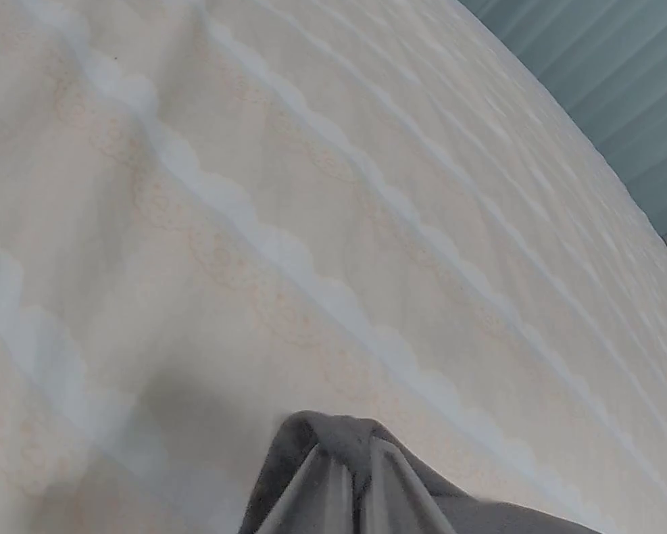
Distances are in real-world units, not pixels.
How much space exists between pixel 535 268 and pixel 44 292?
274 millimetres

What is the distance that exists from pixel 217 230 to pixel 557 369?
0.209 m

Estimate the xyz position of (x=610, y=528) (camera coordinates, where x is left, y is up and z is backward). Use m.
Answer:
(-0.176, -0.170, -0.152)

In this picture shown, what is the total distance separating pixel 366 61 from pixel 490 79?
1.054 ft

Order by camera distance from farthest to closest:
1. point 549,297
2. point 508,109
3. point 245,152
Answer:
point 508,109
point 549,297
point 245,152

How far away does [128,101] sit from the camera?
0.389 feet

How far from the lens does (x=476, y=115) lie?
0.320 metres

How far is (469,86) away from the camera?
1.191 feet

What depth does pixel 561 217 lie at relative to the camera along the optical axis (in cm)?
32.4

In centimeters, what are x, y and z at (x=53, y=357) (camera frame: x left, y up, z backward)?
(7.2, -2.3, -7.5)

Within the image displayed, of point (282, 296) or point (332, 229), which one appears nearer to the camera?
point (282, 296)

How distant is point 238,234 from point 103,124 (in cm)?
6.5

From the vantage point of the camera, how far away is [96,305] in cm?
8.6

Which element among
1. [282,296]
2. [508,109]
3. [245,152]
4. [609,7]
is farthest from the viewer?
[609,7]

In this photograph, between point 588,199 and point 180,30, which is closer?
point 180,30

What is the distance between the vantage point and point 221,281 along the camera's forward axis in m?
0.110

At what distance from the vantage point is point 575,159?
0.540 meters

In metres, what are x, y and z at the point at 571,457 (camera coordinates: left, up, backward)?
(-0.136, -0.111, -0.161)

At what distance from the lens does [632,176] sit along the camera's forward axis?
45.54 inches

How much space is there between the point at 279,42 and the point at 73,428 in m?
0.218

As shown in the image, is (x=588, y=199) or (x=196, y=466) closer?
(x=196, y=466)

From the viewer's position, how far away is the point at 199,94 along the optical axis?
0.140 metres

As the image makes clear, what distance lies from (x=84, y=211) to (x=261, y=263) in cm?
6.0
